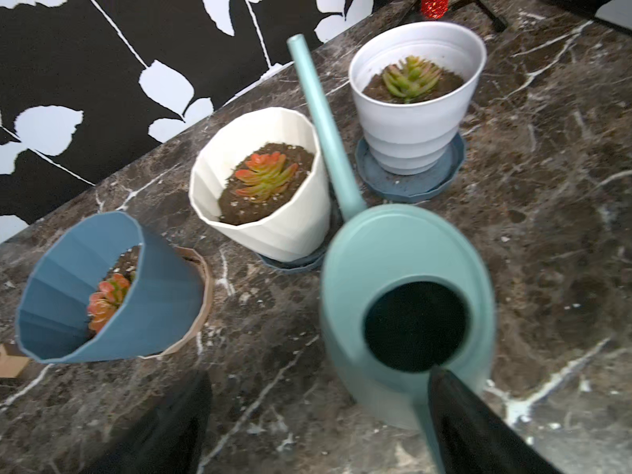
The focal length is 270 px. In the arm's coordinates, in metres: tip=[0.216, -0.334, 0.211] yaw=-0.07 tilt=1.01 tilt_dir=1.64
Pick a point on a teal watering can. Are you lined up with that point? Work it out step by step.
Teal watering can: at (397, 245)
Where the gripper would land if it went straight down: (362, 388)
Gap right in the image ≈ 0.037 m
Gap up in the image ≈ 0.059 m
Image right, in the arm's axes = (cos(yaw), sin(yaw)) = (cos(-0.07), sin(-0.07)) = (0.998, -0.070)
Image up, in the arm's axes = (-sin(yaw), cos(yaw)) = (0.070, 0.998)
Move = gap right * image right + gap up * image up = 0.037 * (0.998, -0.070) + 0.059 * (0.070, 0.998) = (0.041, 0.056) m
Goal = tip + move = (0.216, -0.334) + (0.041, 0.056) = (0.257, -0.278) m
Length of the move = sqrt(0.041^2 + 0.056^2) = 0.069 m
Lined up (within 0.02 m)? 0.069 >= 0.02, so no
